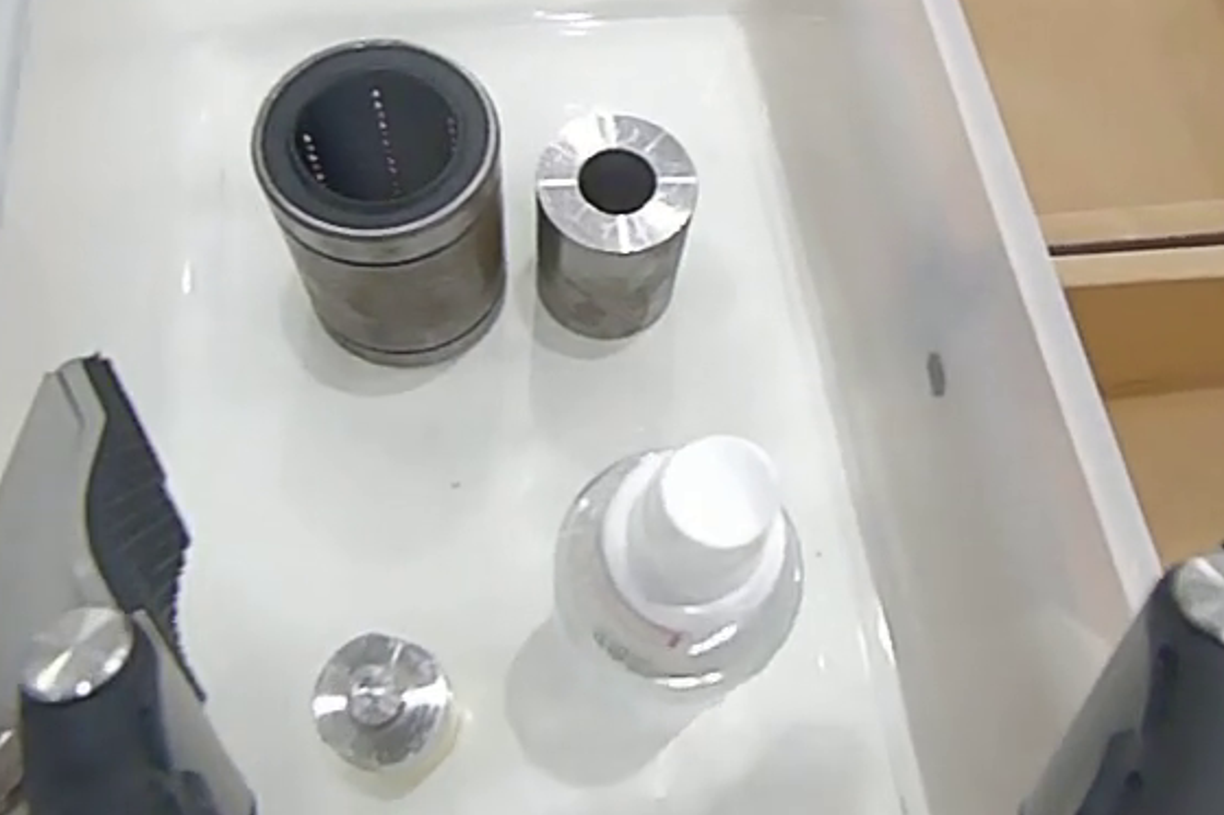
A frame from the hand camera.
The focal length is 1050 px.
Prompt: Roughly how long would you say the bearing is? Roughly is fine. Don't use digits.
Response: three inches

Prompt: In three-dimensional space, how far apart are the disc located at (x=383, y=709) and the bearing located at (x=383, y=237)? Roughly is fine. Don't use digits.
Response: four inches

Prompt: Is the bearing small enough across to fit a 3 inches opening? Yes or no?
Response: yes

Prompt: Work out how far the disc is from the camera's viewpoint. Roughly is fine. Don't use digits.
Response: eight inches

